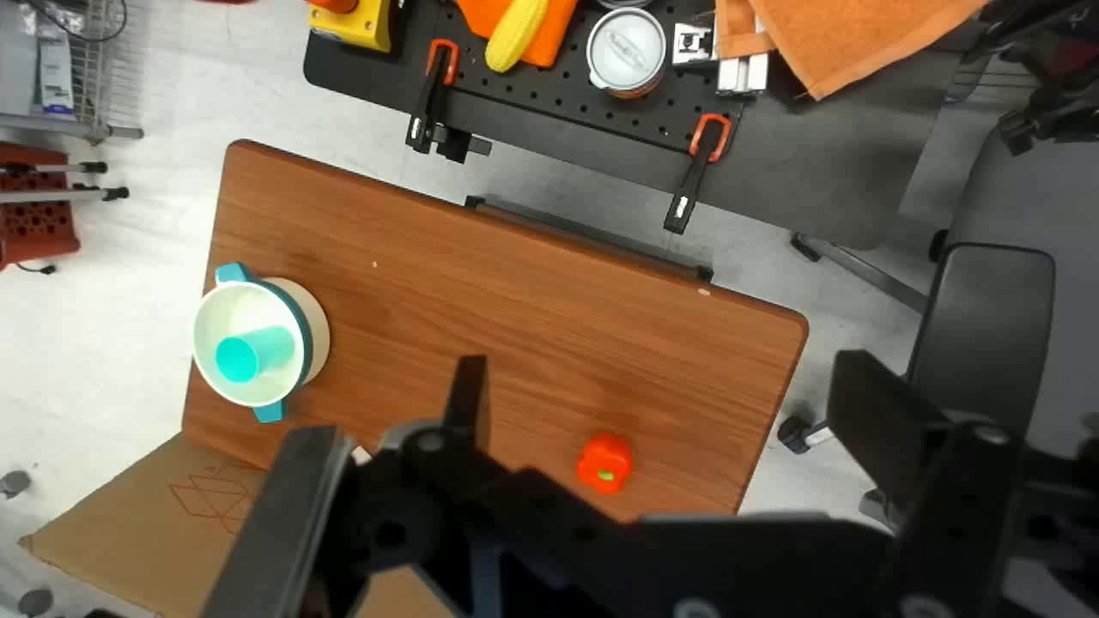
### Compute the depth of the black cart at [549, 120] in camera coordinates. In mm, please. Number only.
613

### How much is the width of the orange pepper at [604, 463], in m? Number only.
0.050

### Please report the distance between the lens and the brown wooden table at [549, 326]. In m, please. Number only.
0.605

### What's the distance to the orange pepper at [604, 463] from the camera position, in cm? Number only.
57.1

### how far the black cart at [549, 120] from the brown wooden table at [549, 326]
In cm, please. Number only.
20.1

